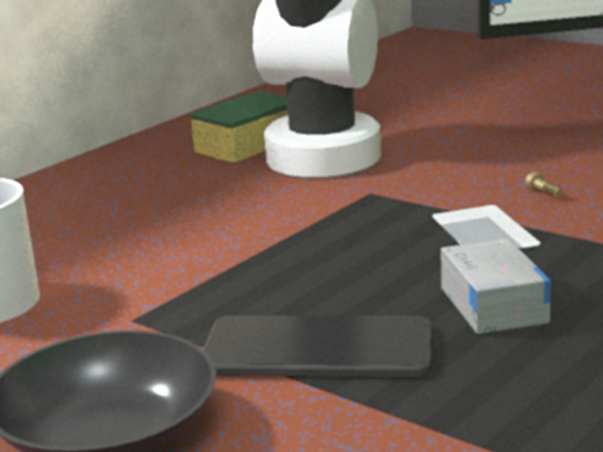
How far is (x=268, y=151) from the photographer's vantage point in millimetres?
1032

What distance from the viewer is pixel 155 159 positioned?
1091 mm

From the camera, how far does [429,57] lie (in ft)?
4.548

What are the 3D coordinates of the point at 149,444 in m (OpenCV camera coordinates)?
(-0.079, 0.113, 0.584)

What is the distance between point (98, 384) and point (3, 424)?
7.3 cm

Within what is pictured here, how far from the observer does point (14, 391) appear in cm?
64.9

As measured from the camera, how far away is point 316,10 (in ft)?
3.159

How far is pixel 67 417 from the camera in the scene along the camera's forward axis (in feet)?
2.140

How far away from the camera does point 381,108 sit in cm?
120.1

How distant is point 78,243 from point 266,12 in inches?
10.40

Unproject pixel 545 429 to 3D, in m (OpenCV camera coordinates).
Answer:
(0.132, 0.110, 0.618)

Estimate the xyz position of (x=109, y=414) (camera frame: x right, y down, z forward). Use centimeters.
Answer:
(-11.1, 11.0, 65.2)

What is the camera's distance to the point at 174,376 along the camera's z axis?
668 millimetres

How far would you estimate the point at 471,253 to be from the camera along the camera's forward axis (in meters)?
0.761

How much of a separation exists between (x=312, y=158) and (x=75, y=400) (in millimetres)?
397
